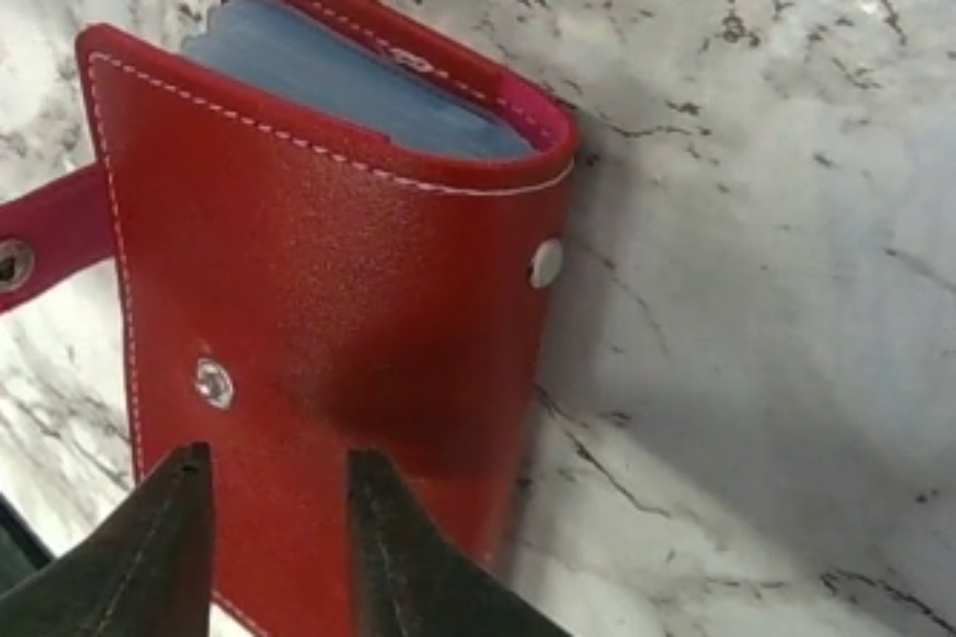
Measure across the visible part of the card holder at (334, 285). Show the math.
Physical span ≈ 7.7 cm
Edges: (88, 166), (522, 443)
Span in pixels = √((522 - 88)² + (443 - 166)²) = 515 px
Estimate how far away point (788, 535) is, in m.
0.14
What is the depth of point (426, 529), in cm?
11.0
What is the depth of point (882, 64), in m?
0.10
